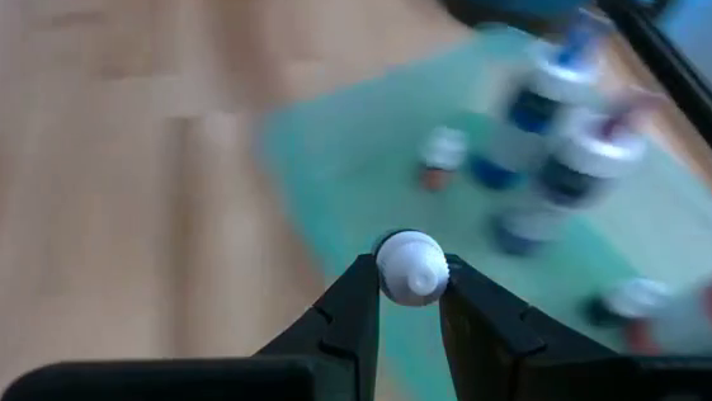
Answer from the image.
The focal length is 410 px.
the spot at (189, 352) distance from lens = 20.2 centimetres
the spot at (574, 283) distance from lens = 24.4 centimetres
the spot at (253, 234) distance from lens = 23.8 centimetres
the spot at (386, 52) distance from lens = 33.0 centimetres
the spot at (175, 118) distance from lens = 27.4 centimetres
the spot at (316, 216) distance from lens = 24.8 centimetres
